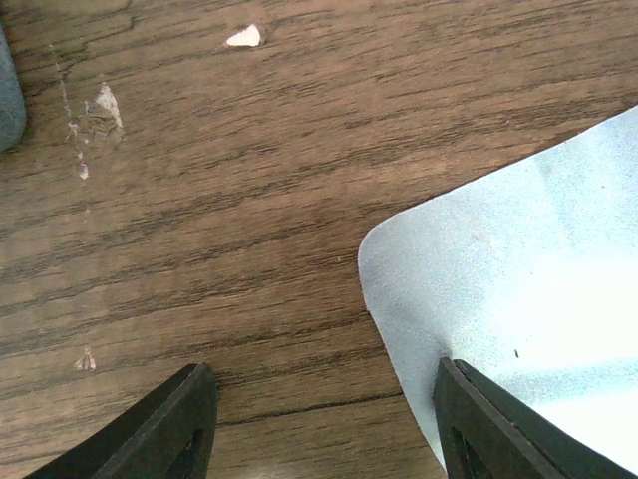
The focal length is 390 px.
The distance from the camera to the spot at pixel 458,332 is 9.6 cm.
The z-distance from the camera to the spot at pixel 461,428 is 7.8 cm.
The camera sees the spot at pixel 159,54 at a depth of 9.4 cm.
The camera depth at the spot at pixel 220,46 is 9.3 cm.
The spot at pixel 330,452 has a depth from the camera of 9.8 cm.
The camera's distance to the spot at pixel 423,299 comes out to 9.6 cm.
